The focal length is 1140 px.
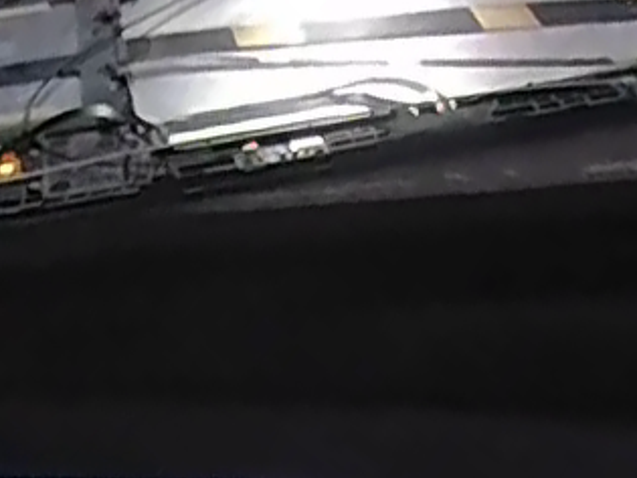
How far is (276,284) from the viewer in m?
0.259

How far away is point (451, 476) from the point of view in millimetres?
279

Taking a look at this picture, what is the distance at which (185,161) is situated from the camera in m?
0.248

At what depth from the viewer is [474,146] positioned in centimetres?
25.0

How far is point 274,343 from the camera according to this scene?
0.268 meters

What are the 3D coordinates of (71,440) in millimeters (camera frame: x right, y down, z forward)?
(-65, 53, 302)

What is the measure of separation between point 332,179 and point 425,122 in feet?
0.084

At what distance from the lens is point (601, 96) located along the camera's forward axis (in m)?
0.257

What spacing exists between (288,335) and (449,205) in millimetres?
51

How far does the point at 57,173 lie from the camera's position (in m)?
0.249

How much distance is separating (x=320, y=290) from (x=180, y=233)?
3.4 cm

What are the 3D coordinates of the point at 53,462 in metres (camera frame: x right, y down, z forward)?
(-0.070, 0.059, 0.305)

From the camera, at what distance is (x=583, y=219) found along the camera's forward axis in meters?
0.246

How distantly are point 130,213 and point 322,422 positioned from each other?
0.074 metres

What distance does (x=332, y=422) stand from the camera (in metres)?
0.279

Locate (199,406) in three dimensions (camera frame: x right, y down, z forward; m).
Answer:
(-0.030, 0.042, 0.288)
